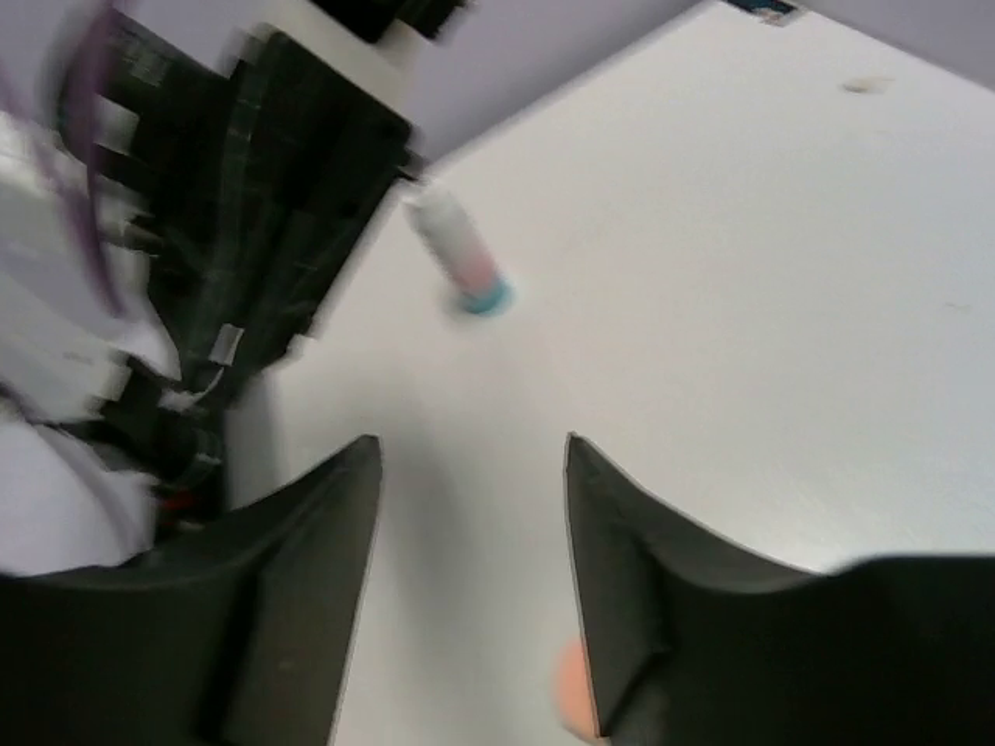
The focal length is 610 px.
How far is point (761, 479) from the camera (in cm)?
39.6
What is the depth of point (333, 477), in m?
0.112
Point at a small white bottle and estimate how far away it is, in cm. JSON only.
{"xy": [437, 216], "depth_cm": 50.3}
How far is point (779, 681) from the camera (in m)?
0.049
